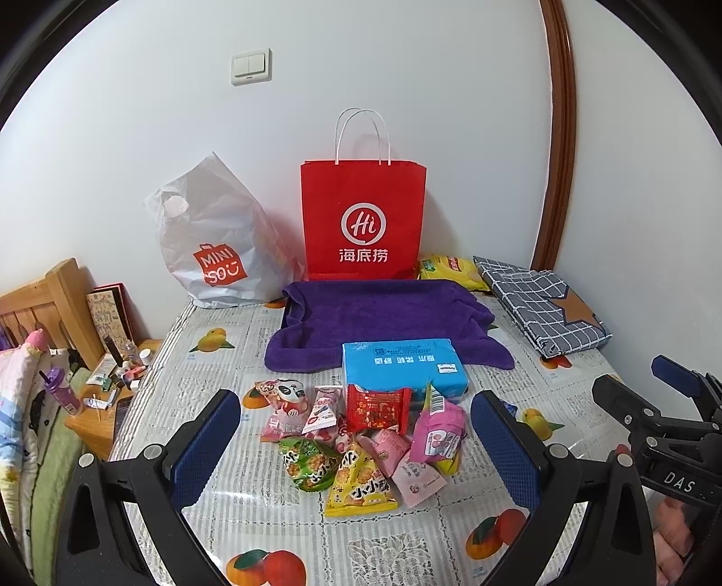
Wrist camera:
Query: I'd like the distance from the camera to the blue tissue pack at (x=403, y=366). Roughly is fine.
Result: Looks like 13 in.
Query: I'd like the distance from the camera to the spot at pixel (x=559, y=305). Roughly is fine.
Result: Looks like 21 in.
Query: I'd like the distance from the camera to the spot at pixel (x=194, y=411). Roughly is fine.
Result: Looks like 13 in.
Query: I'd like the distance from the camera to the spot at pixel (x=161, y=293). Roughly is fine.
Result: Looks like 25 in.
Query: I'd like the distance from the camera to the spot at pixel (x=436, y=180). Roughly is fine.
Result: Looks like 23 in.
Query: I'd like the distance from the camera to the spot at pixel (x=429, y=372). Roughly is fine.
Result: Looks like 13 in.
